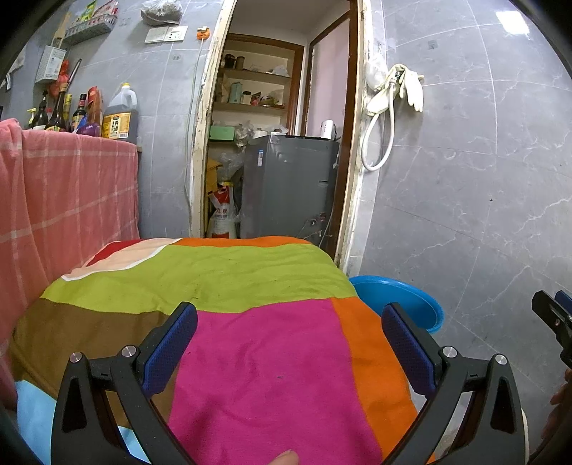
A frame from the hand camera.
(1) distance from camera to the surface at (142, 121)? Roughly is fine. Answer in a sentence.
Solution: Relative to the camera, the surface at (142, 121) sits at a depth of 58 cm.
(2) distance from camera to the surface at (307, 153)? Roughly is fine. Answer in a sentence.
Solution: Relative to the camera, the surface at (307, 153) sits at a depth of 124 cm.
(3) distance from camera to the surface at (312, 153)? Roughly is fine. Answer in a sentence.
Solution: Relative to the camera, the surface at (312, 153) sits at a depth of 125 cm.
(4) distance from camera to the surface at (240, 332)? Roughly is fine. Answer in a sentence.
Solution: Relative to the camera, the surface at (240, 332) sits at a depth of 21 cm.
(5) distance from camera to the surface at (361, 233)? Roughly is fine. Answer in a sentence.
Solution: Relative to the camera, the surface at (361, 233) sits at a depth of 108 cm.
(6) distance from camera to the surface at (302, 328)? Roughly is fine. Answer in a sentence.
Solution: Relative to the camera, the surface at (302, 328) sits at a depth of 22 cm.
